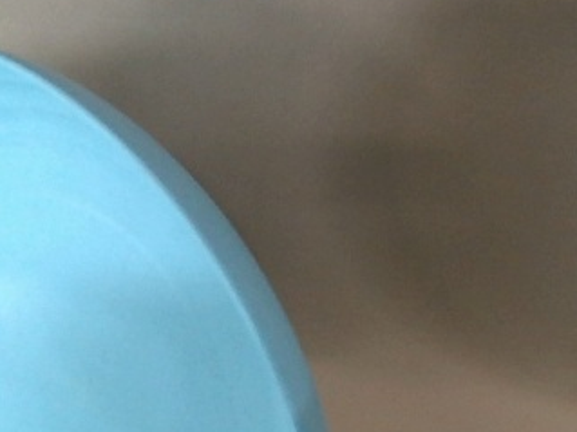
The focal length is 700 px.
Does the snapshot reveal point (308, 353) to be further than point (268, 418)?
Yes

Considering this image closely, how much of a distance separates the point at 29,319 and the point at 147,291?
4.6cm

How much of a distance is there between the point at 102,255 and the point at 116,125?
0.152 ft

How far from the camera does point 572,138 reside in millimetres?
285

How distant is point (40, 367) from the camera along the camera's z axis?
8.17 inches

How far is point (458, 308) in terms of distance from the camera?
1.159ft

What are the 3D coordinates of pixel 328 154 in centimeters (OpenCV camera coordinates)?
(2.0, -3.0, 35.0)

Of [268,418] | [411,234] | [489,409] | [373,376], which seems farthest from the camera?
[373,376]

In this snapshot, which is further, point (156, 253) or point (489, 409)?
point (489, 409)

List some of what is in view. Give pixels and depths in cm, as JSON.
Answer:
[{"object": "blue plate", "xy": [33, 360], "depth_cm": 20.8}]

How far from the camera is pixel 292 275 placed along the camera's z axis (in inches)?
15.69

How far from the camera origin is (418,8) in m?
0.29

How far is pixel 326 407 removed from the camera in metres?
0.43

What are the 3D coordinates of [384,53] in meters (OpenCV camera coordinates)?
(0.043, -0.072, 0.311)

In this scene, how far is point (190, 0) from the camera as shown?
0.35 metres

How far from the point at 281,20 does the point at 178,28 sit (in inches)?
2.33

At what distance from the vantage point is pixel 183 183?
148mm

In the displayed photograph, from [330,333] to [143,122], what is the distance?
158 mm
